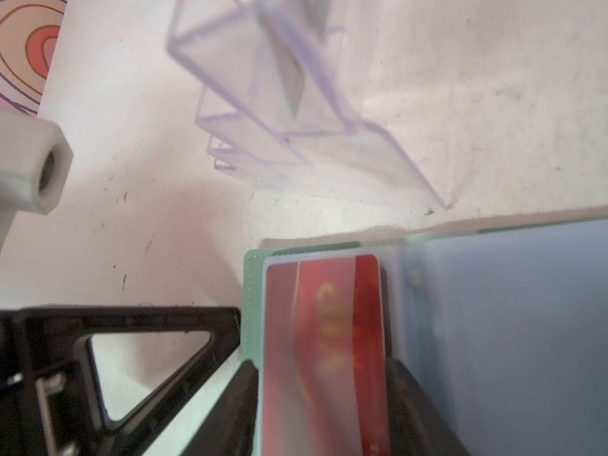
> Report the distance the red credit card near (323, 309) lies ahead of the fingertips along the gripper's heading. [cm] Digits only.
2.5
